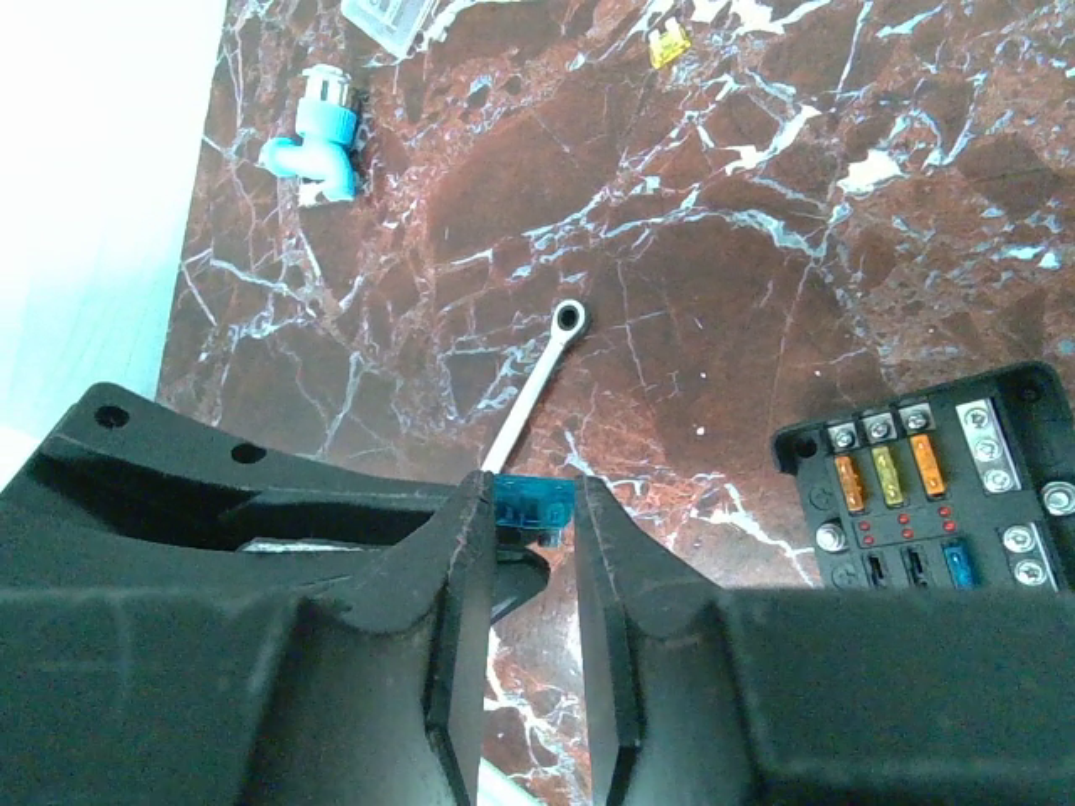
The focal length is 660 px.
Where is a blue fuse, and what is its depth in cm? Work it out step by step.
Position in the image: (531, 502)
Opposite edges: (531, 530), (535, 478)
Size in pixels = √((535 - 531)² + (530 - 478)²) = 52 px
True size ≈ 1.2 cm
Depth = focal length × true size / size in pixels = 660 × 1.2 / 52 = 15.2 cm
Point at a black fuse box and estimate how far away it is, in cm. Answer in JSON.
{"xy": [943, 486], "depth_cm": 20.5}
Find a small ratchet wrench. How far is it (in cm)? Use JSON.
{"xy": [568, 314], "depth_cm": 33.3}
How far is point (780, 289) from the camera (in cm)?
27.3
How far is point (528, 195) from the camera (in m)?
0.358
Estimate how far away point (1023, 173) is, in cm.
22.5
